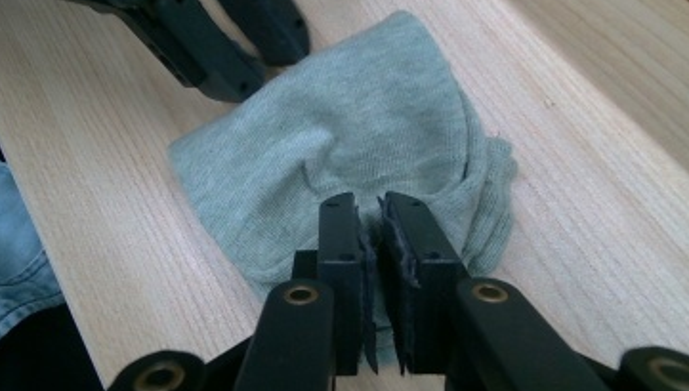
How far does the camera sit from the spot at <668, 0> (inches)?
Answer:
In this image, the depth of the spot at <668, 0> is roughly 5.4 inches.
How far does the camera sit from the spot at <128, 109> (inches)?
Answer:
In this image, the depth of the spot at <128, 109> is roughly 5.7 inches.
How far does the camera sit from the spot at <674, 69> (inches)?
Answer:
In this image, the depth of the spot at <674, 69> is roughly 5.2 inches.
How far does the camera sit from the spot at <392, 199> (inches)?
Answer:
In this image, the depth of the spot at <392, 199> is roughly 3.4 inches.
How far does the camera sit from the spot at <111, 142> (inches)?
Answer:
In this image, the depth of the spot at <111, 142> is roughly 5.6 inches.
